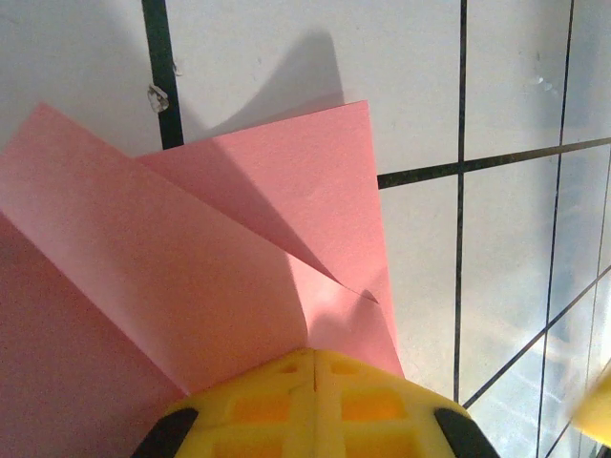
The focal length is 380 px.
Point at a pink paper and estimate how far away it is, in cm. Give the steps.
Pixel: (208, 298)
Opposite edges: (147, 354), (228, 219)
Size in the image = √((228 - 147)² + (354 - 219)²) = 157 px
True size ≈ 2.9 cm
Distance from the camera = focal length · true size / size in the image = 380 · 2.9 / 157 = 7.0 cm
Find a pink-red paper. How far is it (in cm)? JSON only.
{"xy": [230, 253], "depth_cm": 7.5}
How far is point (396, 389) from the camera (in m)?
0.07
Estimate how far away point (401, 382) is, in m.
0.07
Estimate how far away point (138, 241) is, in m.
0.06
